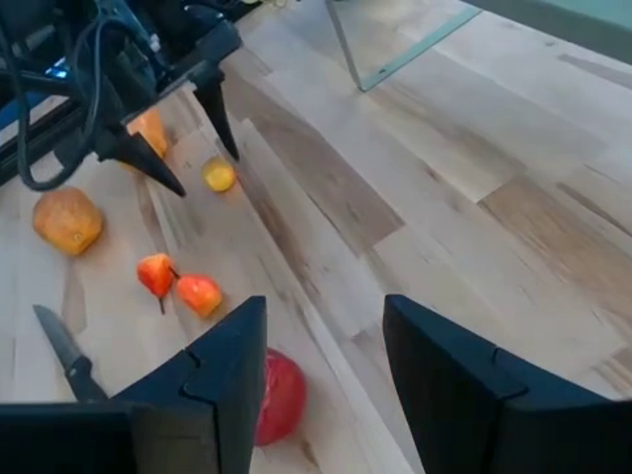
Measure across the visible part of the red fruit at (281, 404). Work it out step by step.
Actual span ≈ 4.3 cm
Edges: (277, 440), (288, 359)
Span in the image = √((288 - 277)² + (440 - 359)²) = 82 px
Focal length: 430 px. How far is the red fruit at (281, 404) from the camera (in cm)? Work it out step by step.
Distance = focal length · actual span / span in the image = 430 · 4.3 / 82 = 22.5 cm
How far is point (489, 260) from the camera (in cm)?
26.7
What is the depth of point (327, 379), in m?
0.266
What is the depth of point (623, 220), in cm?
24.7
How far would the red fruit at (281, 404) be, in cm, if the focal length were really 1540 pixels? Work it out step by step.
Distance = focal length · actual span / span in the image = 1540 · 4.3 / 82 = 80.8 cm
